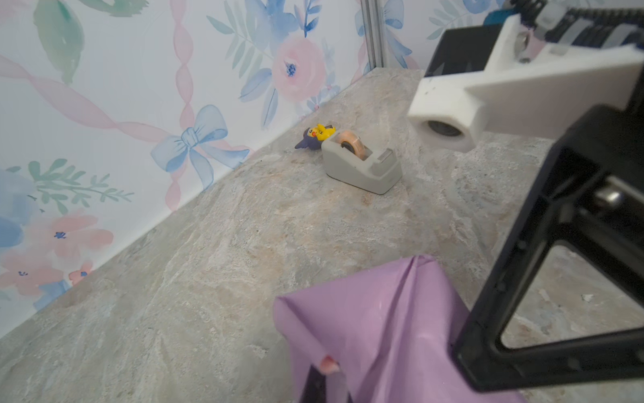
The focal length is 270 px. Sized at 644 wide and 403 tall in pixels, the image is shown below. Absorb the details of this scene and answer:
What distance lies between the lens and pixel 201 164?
539mm

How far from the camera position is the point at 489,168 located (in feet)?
1.159

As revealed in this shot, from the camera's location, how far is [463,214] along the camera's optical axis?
0.313m

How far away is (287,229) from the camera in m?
0.380

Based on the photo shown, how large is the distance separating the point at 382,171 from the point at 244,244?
21.3 centimetres

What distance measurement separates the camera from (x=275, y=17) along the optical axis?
562mm

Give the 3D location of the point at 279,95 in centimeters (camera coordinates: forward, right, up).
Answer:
(61.1, -9.2, 21.4)

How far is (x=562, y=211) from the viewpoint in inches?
3.14

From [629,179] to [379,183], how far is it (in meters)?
0.299

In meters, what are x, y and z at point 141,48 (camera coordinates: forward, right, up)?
(0.437, -0.276, 0.217)

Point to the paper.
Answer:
(391, 328)

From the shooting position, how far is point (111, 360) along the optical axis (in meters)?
0.306

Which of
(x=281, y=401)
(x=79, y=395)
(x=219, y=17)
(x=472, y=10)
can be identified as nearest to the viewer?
(x=281, y=401)

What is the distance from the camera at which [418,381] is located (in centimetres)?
9.9

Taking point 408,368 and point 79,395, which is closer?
point 408,368

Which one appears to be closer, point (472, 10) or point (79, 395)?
point (79, 395)

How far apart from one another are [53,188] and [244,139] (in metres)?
0.306

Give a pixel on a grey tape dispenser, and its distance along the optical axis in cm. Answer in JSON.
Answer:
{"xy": [360, 165], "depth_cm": 38.0}

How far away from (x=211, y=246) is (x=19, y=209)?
26.7cm
